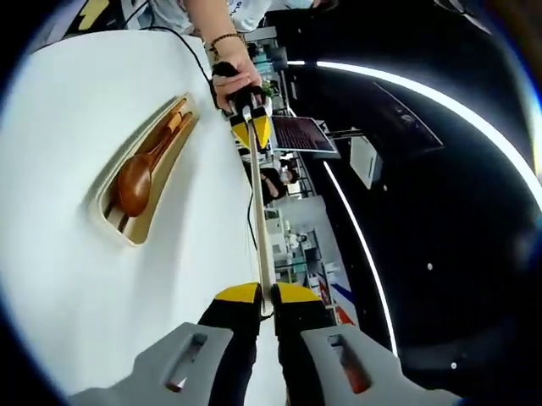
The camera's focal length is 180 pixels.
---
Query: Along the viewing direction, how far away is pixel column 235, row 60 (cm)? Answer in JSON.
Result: {"answer_cm": 23}
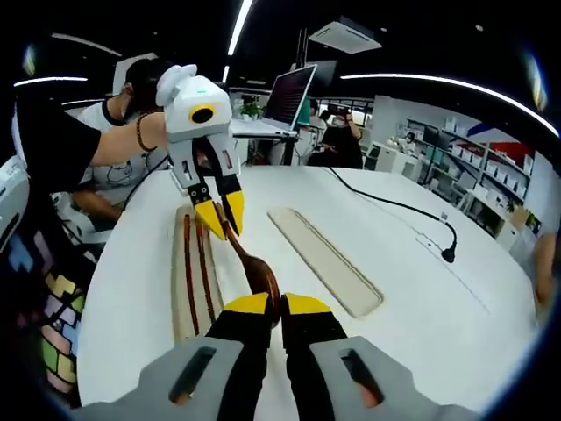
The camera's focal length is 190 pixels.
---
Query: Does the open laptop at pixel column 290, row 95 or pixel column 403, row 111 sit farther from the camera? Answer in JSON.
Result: {"answer": "pixel column 403, row 111"}
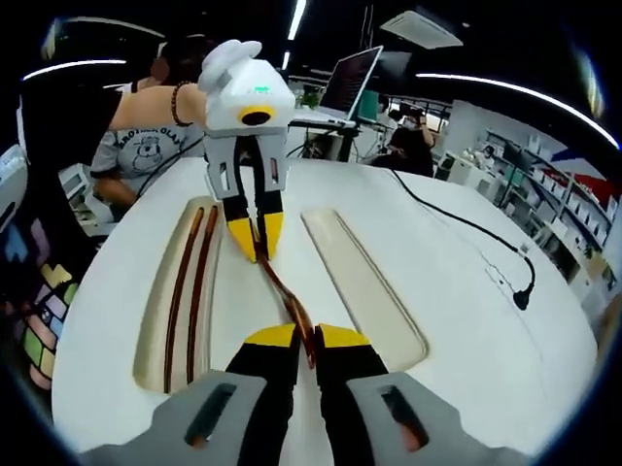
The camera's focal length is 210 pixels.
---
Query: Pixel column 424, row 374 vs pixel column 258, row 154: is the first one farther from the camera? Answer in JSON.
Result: {"answer": false}
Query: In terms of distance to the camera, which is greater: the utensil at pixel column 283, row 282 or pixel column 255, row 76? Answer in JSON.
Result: {"answer": "utensil at pixel column 283, row 282"}
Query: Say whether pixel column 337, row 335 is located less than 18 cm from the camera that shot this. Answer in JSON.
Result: {"answer": true}
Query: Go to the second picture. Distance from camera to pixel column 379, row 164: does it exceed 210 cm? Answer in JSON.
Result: {"answer": true}
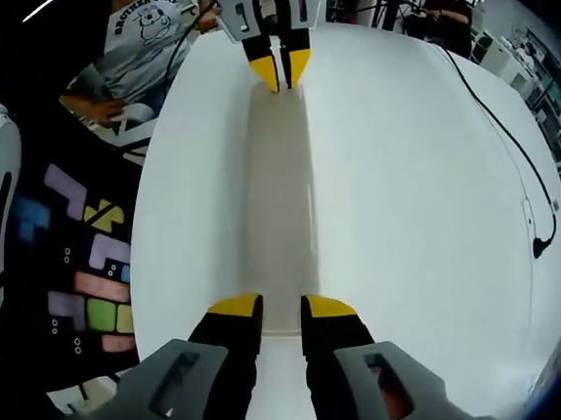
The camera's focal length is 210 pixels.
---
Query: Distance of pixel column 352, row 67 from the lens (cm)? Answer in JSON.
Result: {"answer_cm": 23}
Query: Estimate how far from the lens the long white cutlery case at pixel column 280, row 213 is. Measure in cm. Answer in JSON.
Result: {"answer_cm": 13}
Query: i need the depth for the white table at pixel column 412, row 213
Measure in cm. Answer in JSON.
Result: {"answer_cm": 17}
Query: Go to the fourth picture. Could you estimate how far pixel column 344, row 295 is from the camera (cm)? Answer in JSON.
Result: {"answer_cm": 15}
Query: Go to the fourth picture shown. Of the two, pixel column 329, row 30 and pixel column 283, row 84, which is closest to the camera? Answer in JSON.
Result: {"answer": "pixel column 283, row 84"}
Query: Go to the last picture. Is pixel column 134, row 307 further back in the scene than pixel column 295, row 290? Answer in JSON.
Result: {"answer": true}
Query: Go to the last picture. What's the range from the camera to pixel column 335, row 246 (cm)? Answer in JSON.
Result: {"answer_cm": 16}
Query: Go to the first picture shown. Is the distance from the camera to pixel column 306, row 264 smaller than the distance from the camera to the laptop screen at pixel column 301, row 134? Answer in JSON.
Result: {"answer": false}
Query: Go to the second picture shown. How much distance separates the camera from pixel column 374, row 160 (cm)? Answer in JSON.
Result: {"answer_cm": 295}
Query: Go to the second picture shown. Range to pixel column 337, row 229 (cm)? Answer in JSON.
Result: {"answer_cm": 31}
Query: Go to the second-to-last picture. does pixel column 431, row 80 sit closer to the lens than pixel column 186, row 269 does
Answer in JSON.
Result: {"answer": false}
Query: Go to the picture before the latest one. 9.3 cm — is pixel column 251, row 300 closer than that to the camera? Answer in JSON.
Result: {"answer": false}
